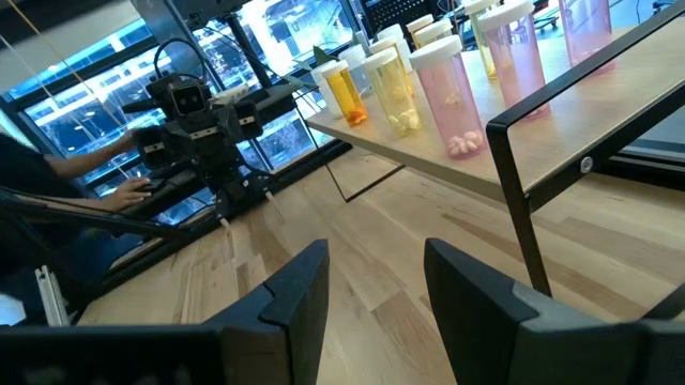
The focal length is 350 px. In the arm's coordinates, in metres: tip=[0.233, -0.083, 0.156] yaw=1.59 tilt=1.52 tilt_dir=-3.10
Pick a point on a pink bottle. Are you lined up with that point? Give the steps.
Pink bottle: pixel (436, 58)
Spot straight below the gripper: below the picture
Gap right in the picture ~ 0.056 m
Gap up in the picture ~ 0.114 m
Picture right, in the arm's axes = (cos(yaw), sin(yaw)) = (cos(1.59), sin(1.59)) = (-0.019, 1.000)
Picture up, in the arm's axes = (-sin(yaw), cos(yaw)) = (-1.000, -0.019)
Move = gap right * picture right + gap up * picture up = 0.056 * (-0.019, 1.000) + 0.114 * (-1.000, -0.019) = (-0.115, 0.054) m
Target = tip + move = (0.233, -0.083) + (-0.115, 0.054) = (0.118, -0.029) m
Distance to move = sqrt((-0.115)**2 + 0.054**2) = 0.127 m
Lined up (within 0.02 m)? 0.127 >= 0.02, so no
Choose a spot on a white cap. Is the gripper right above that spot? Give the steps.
White cap: pixel (503, 19)
Spot straight below the gripper: below the picture
Gap right in the picture ~ 0.105 m
Gap up in the picture ~ 0.140 m
Picture right, in the arm's axes = (cos(yaw), sin(yaw)) = (cos(1.59), sin(1.59)) = (-0.019, 1.000)
Picture up, in the arm's axes = (-sin(yaw), cos(yaw)) = (-1.000, -0.019)
Move = gap right * picture right + gap up * picture up = 0.105 * (-0.019, 1.000) + 0.140 * (-1.000, -0.019) = (-0.142, 0.102) m
Target = tip + move = (0.233, -0.083) + (-0.142, 0.102) = (0.091, 0.019) m
Distance to move = sqrt((-0.142)**2 + 0.102**2) = 0.175 m
Lined up (within 0.02 m)? 0.175 >= 0.02, so no
